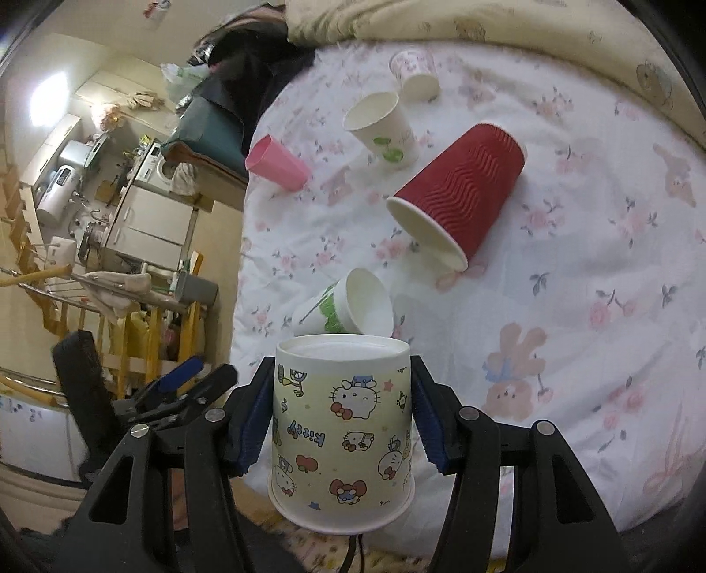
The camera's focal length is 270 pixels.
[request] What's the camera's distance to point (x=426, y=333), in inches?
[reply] 9.1 inches.
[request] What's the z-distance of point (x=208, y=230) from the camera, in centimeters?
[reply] 204.2 centimeters.
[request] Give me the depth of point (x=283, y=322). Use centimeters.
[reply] 34.4 centimeters.
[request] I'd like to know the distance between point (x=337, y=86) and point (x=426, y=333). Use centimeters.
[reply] 49.7 centimeters.
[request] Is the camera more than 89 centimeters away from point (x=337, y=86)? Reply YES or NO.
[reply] NO.
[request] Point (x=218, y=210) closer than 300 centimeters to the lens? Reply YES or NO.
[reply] YES.
